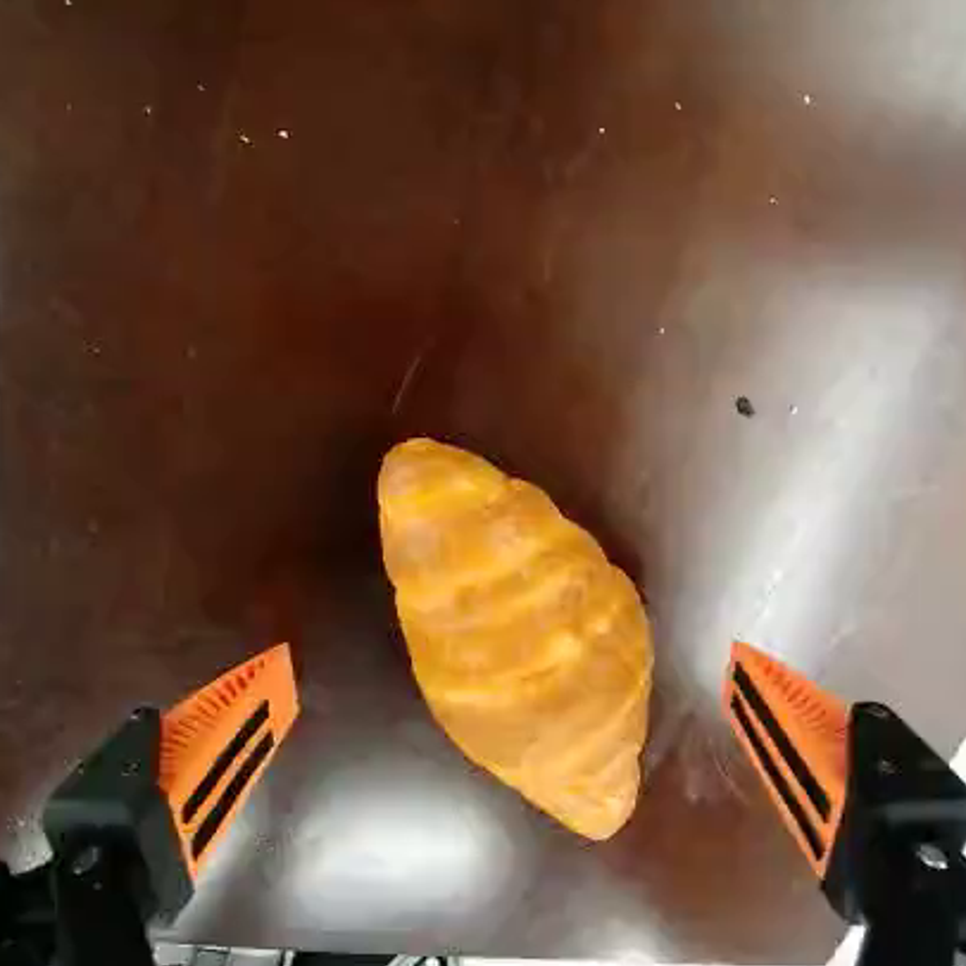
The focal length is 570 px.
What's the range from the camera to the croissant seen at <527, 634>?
About 14.3 cm.
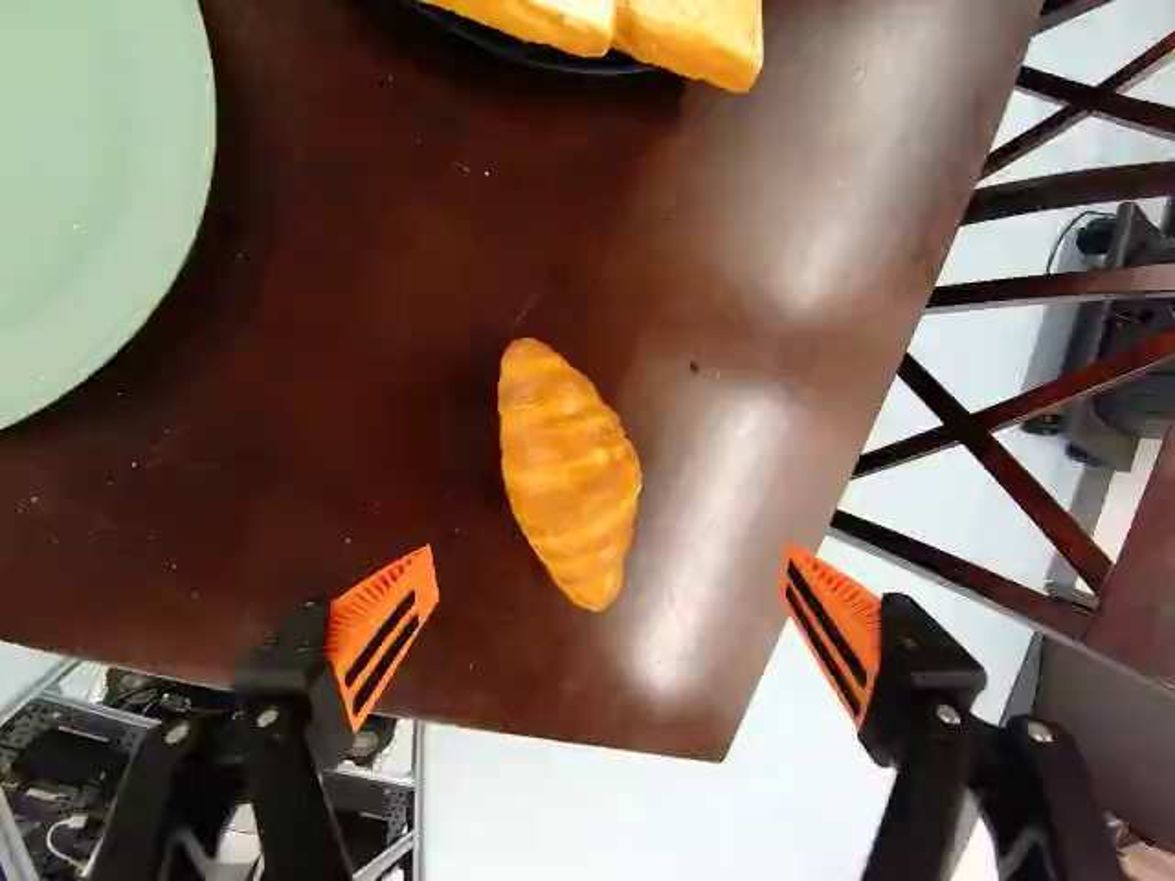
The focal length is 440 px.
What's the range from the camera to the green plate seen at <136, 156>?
About 15.0 cm.
